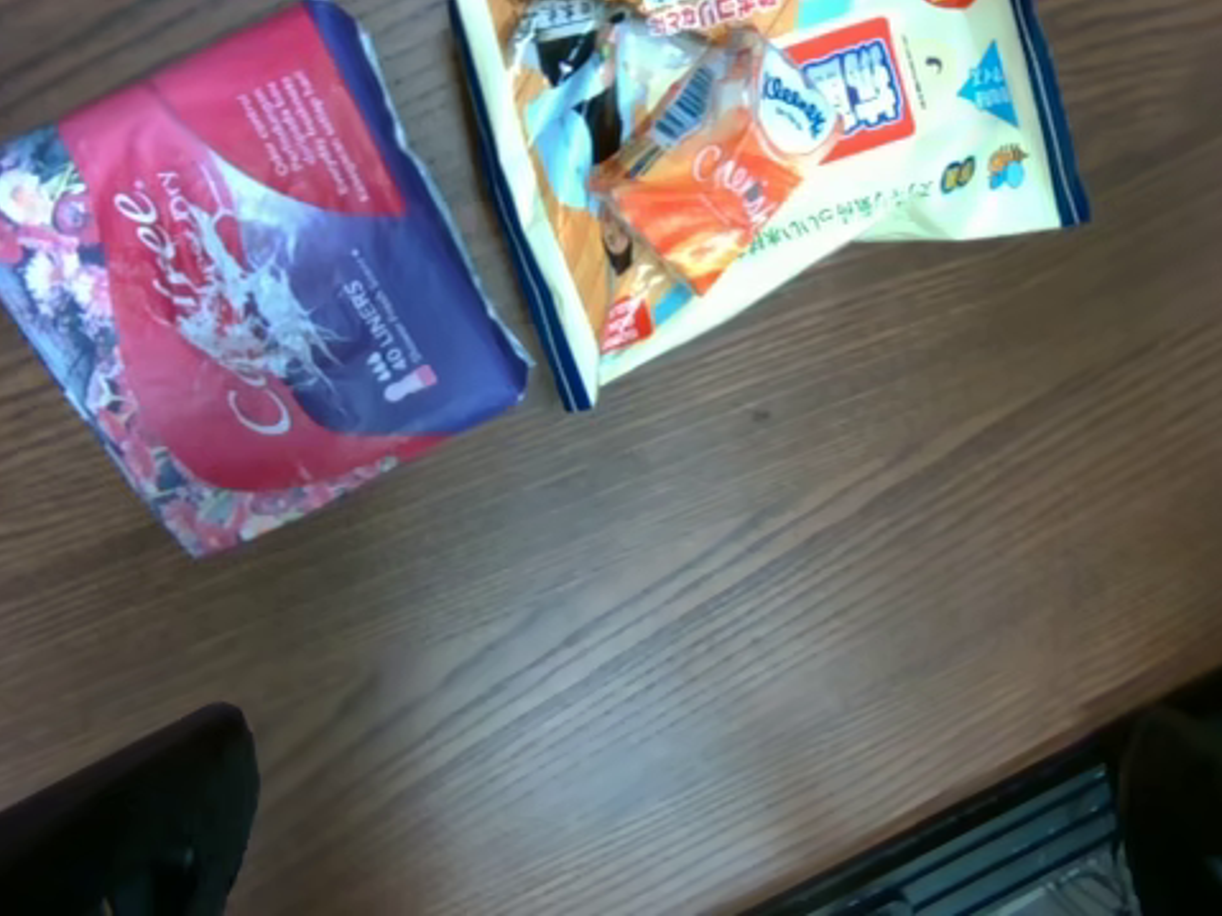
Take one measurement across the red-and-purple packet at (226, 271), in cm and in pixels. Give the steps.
True size ~ 12.7 cm
Endpoints: (133, 84), (339, 495)
Size in pixels = sqrt((339 - 133)**2 + (495 - 84)**2) = 460 px
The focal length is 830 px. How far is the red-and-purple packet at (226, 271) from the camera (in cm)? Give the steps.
Depth = focal length * true size / size in pixels = 830 * 12.7 / 460 = 22.9 cm
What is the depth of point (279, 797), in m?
0.342
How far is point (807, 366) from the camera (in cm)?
35.3
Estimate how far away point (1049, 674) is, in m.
0.434
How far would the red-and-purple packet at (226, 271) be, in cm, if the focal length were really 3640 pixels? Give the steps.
Depth = focal length * true size / size in pixels = 3640 * 12.7 / 460 = 100.5 cm
